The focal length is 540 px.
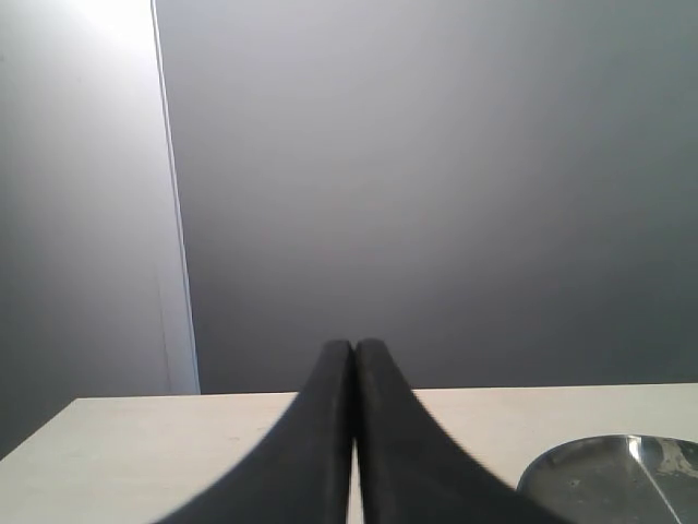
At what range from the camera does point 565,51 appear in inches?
25.67

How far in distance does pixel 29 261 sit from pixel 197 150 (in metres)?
0.289

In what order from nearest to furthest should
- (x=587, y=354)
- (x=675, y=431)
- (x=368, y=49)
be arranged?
(x=675, y=431) → (x=368, y=49) → (x=587, y=354)

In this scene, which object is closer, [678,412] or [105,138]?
[678,412]

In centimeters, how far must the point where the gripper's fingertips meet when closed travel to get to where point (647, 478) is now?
35.9

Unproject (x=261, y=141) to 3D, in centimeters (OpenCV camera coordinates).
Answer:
(-10.9, -12.3, 68.3)

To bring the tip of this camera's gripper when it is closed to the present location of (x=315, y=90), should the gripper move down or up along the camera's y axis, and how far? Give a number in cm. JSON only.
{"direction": "up", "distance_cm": 21.5}

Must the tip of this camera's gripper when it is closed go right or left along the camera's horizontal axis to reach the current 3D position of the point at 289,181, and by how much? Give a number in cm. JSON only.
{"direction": "left", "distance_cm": 7.6}

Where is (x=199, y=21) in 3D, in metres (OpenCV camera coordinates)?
(-0.177, -0.259, 0.649)

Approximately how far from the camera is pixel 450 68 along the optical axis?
0.659 m

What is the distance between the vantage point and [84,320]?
763mm

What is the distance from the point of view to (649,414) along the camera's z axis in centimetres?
50.6

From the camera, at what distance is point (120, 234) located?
72.1cm

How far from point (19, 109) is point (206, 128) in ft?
0.799

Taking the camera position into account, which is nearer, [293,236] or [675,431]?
[675,431]

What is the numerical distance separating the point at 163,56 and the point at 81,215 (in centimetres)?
24.1

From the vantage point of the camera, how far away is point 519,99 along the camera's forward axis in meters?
0.668

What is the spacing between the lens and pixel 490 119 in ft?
2.206

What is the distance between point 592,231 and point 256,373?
493 mm

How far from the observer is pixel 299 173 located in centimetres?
69.2

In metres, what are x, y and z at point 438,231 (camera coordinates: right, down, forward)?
(0.121, -0.008, 0.707)

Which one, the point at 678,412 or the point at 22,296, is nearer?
the point at 678,412

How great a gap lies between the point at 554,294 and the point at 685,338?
185 mm

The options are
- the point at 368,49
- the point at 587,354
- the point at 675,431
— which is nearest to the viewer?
the point at 675,431

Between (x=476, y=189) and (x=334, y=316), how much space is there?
25.5cm

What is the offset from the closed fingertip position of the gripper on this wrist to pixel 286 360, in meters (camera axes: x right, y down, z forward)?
(-0.087, 0.141, 0.637)

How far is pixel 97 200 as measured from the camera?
28.08 inches
